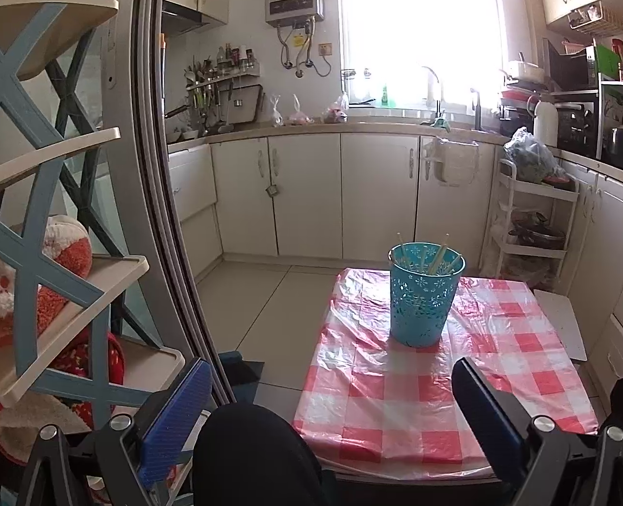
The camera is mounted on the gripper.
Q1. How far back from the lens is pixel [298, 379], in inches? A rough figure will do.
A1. 39

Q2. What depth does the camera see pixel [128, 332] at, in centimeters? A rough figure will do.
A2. 45

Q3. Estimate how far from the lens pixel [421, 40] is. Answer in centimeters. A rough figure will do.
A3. 149

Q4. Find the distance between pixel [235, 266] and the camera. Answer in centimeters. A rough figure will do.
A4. 175

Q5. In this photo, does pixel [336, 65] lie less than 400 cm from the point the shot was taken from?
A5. Yes

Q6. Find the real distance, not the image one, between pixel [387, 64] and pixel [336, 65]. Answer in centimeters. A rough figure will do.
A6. 33

